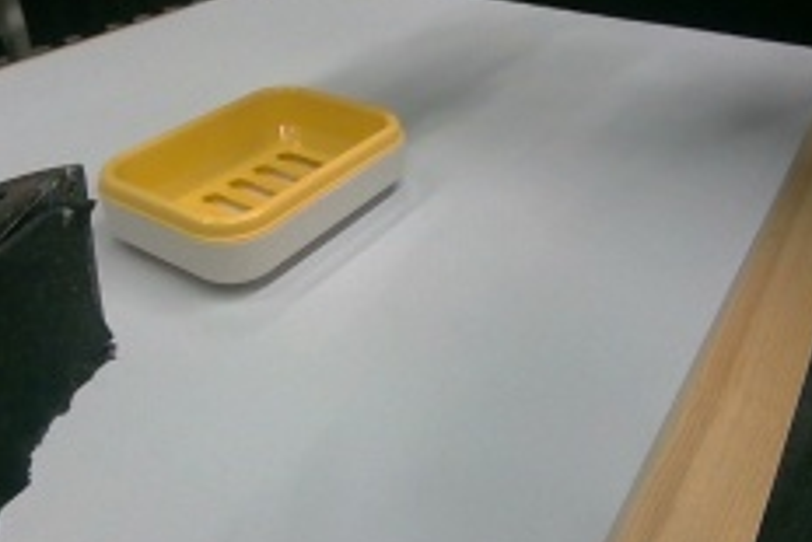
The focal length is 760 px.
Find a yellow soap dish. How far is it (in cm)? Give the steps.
Pixel: (225, 194)
Edges: (131, 242), (398, 119)
Apparent size = √((398 − 131)² + (242 − 119)²) = 294 px
Actual size ≈ 13.5 cm
Distance = focal length × actual size / apparent size = 760 × 13.5 / 294 = 34.9 cm
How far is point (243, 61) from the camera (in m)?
0.55
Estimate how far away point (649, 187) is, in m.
0.38
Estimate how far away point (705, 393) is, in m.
0.28
